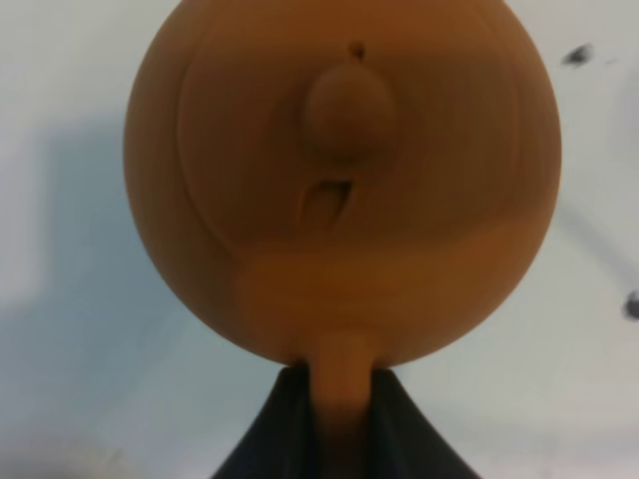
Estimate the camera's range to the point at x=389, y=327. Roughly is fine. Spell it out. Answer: One hundred nine millimetres.
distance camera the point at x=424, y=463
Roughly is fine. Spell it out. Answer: Eighty-six millimetres.
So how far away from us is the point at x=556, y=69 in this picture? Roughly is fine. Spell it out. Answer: Two hundred sixty-eight millimetres.
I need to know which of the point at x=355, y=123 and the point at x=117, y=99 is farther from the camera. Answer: The point at x=117, y=99.
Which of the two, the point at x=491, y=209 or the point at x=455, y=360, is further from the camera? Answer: The point at x=455, y=360.
